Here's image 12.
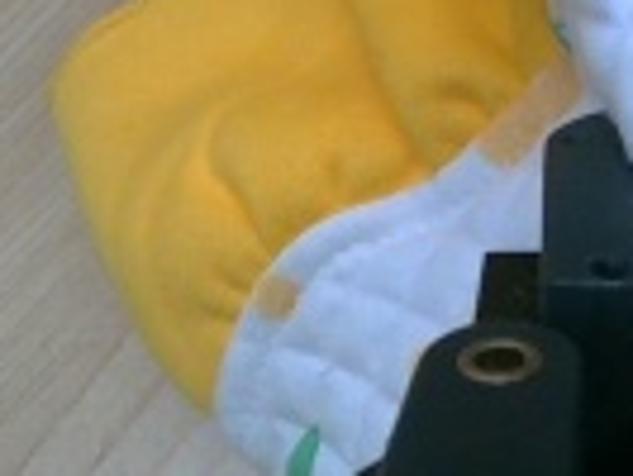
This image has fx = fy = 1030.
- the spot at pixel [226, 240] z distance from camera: 17.5 cm
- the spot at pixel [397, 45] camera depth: 15.5 cm
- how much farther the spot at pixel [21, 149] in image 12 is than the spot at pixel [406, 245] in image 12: 8.2 cm
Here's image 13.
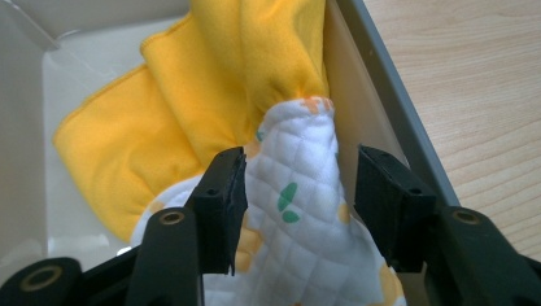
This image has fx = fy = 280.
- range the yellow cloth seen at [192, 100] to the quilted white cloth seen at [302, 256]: 8.9 cm
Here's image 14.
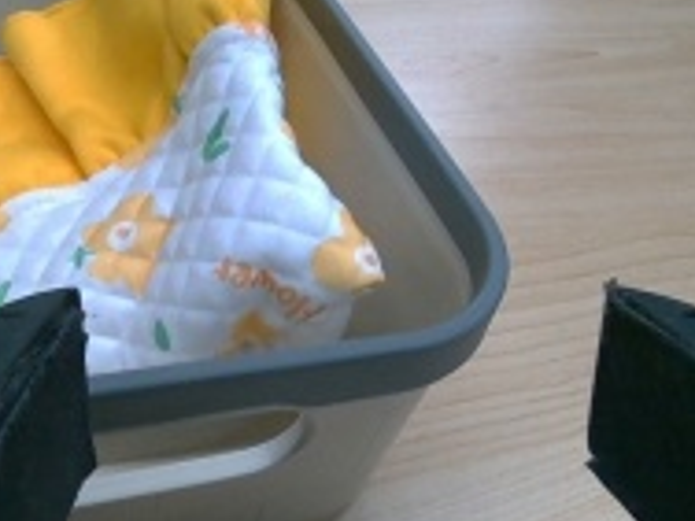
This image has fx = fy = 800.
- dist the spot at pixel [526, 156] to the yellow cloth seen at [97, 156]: 21.8 cm
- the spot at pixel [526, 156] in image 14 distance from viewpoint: 39.0 cm
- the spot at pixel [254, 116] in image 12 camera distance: 17.6 cm
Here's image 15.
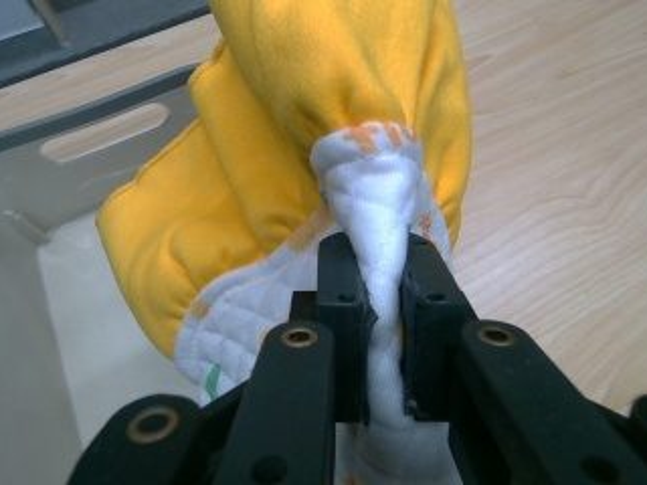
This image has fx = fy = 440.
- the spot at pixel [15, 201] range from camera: 29.1 cm
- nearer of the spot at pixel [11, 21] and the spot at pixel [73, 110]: The spot at pixel [73, 110]
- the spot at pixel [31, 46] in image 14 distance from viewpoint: 26.2 cm
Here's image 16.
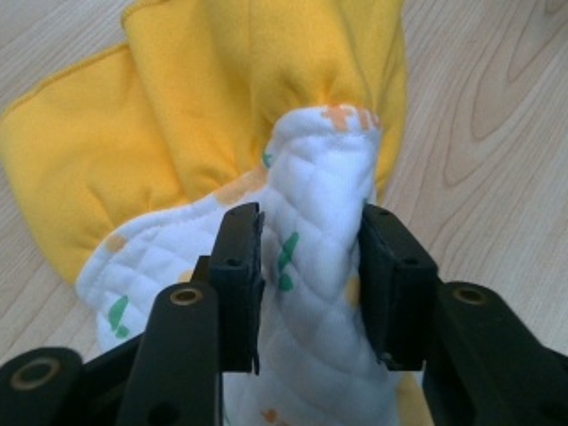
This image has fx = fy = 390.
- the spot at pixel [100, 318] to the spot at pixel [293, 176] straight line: 9.4 cm
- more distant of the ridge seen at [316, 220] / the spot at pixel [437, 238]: The spot at pixel [437, 238]
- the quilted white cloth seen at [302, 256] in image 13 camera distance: 9.6 cm
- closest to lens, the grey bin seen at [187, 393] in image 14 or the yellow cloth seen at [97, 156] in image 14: The grey bin
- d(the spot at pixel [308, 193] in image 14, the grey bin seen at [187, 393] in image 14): 7.3 cm
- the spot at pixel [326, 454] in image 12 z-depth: 16.4 cm
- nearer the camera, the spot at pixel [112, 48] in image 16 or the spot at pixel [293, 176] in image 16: The spot at pixel [293, 176] in image 16
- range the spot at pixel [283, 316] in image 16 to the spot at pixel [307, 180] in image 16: 3.3 cm
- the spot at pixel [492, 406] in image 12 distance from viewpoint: 6.9 cm
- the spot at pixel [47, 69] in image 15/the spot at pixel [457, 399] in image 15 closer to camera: The spot at pixel [457, 399] in image 15
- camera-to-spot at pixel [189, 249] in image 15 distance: 16.2 cm
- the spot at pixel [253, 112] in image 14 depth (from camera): 20.9 cm
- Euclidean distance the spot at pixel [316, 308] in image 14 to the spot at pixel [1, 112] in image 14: 14.0 cm
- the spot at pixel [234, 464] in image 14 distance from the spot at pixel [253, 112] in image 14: 9.1 cm
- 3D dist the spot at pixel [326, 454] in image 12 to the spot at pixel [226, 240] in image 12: 3.8 cm
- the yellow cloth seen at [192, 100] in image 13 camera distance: 13.8 cm
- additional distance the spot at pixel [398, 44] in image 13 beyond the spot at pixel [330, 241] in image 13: 13.2 cm
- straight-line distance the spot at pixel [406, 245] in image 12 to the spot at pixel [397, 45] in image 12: 3.1 cm
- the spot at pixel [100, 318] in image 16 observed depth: 13.7 cm
